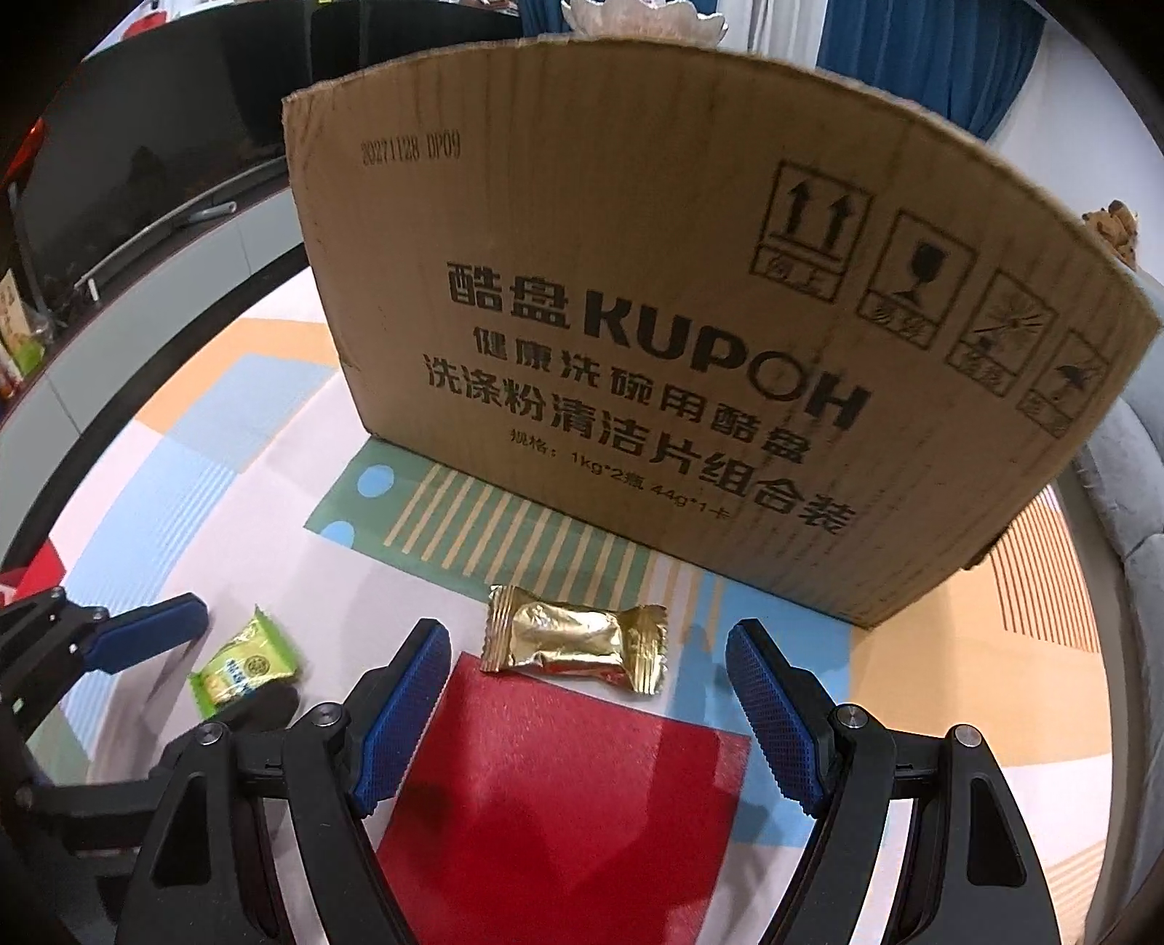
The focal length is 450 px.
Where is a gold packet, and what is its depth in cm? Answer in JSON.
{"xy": [620, 648], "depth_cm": 12.9}
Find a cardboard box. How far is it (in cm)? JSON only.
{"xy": [741, 313], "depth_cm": 7.9}
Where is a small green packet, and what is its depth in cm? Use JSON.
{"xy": [256, 658], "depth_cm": 11.3}
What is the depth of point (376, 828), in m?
0.095
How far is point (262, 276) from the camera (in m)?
0.909
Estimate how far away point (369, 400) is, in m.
0.164
